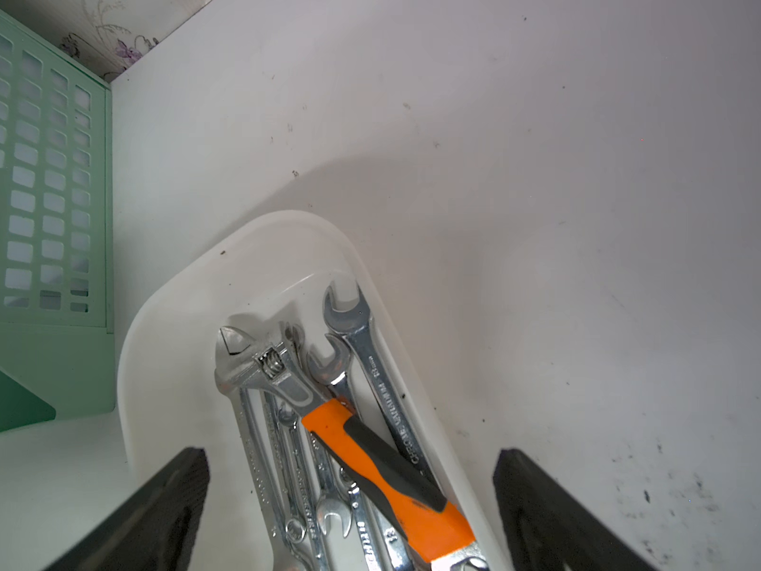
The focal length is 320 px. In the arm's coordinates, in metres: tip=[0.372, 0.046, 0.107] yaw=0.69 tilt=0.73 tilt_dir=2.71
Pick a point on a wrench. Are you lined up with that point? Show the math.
Wrench: pixel (384, 475)
Where the gripper would land if lowered straight down: (406, 408)
Error right in the picture ≈ -0.007 m
Error up in the picture ≈ -0.027 m
Picture right, in the arm's axes = (cos(yaw), sin(yaw)) = (cos(0.69), sin(0.69)) = (0.771, 0.637)
Picture up, in the arm's axes = (-sin(yaw), cos(yaw)) = (-0.637, 0.771)
Move = error right × picture right + error up × picture up = -0.007 × (0.771, 0.637) + (-0.027) × (-0.637, 0.771) = (0.012, -0.025) m
Goal = tip + move = (0.372, 0.046) + (0.012, -0.025) = (0.384, 0.021) m
Distance to move = √(0.012² + (-0.025)²) = 0.028 m
Lined up (within 0.02 m)? 0.028 ≥ 0.02, so no
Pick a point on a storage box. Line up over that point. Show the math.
Storage box: pixel (162, 317)
Where the gripper would land if lowered straight down: (406, 408)
Error right in the picture ≈ -0.142 m
Error up in the picture ≈ 0.049 m
Picture right, in the arm's axes = (cos(yaw), sin(yaw)) = (cos(0.69), sin(0.69)) = (0.771, 0.637)
Picture up, in the arm's axes = (-sin(yaw), cos(yaw)) = (-0.637, 0.771)
Move = error right × picture right + error up × picture up = -0.142 × (0.771, 0.637) + 0.049 × (-0.637, 0.771) = (-0.141, -0.053) m
Goal = tip + move = (0.372, 0.046) + (-0.141, -0.053) = (0.231, -0.007) m
Distance to move = √((-0.141)² + (-0.053)²) = 0.151 m
Lined up before the move (within 0.02 m)? 0.151 ≥ 0.02, so no
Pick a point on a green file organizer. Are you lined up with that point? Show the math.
Green file organizer: pixel (34, 208)
Where the gripper would land if lowered straight down: (406, 408)
Error right in the picture ≈ -0.288 m
Error up in the picture ≈ 0.134 m
Picture right, in the arm's axes = (cos(yaw), sin(yaw)) = (cos(0.69), sin(0.69)) = (0.771, 0.637)
Picture up, in the arm's axes = (-sin(yaw), cos(yaw)) = (-0.637, 0.771)
Move = error right × picture right + error up × picture up = -0.288 × (0.771, 0.637) + 0.134 × (-0.637, 0.771) = (-0.307, -0.080) m
Goal = tip + move = (0.372, 0.046) + (-0.307, -0.080) = (0.065, -0.034) m
Distance to move = √((-0.307)² + (-0.080)²) = 0.317 m
Lined up (within 0.02 m)? 0.317 ≥ 0.02, so no
